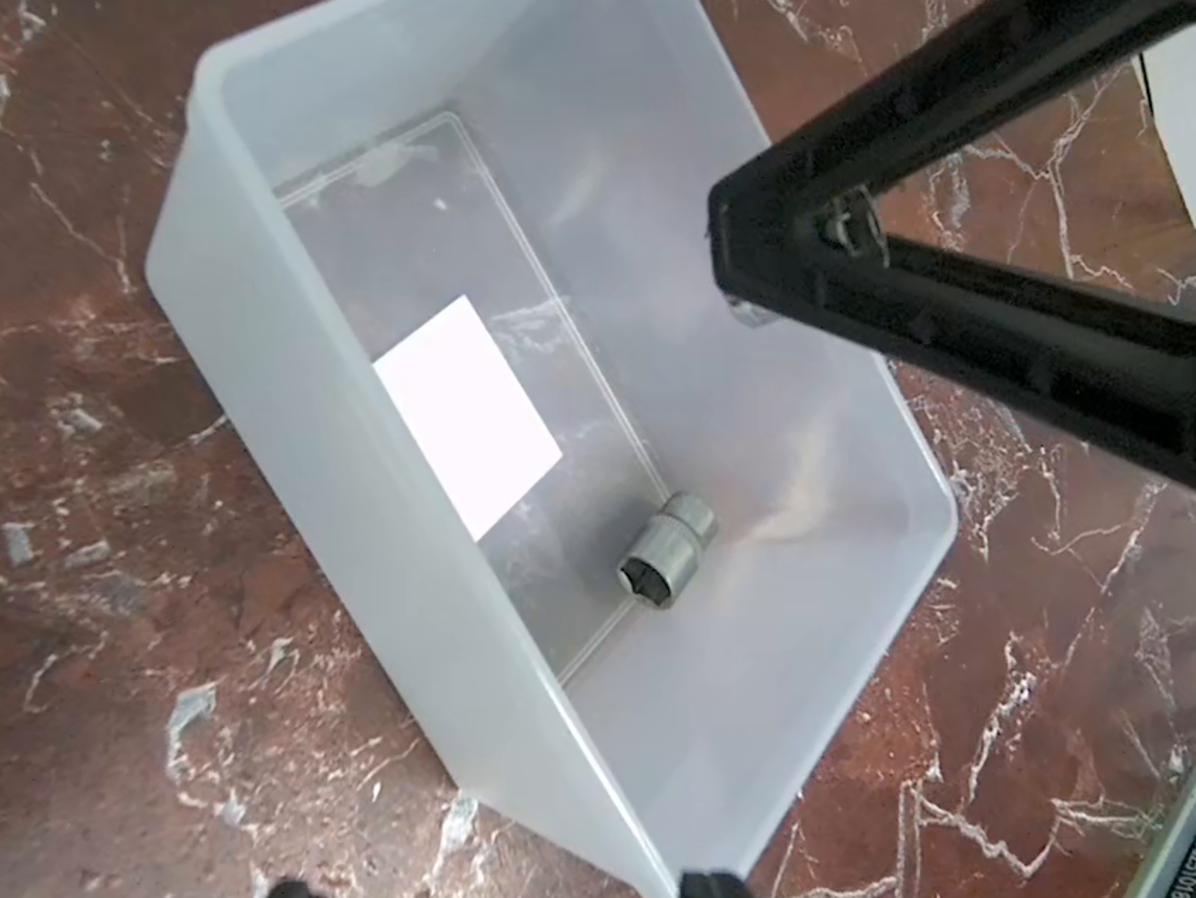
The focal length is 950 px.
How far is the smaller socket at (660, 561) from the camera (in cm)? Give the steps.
Real span: about 2.7 cm
Edges: (637, 595), (703, 501)
Apparent span = sqrt((703 - 637)^2 + (595 - 501)^2) = 115 px
Depth = focal length * real span / apparent span = 950 * 2.7 / 115 = 22.3 cm
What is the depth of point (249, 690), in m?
0.188
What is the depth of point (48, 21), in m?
0.192
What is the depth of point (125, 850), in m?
0.170
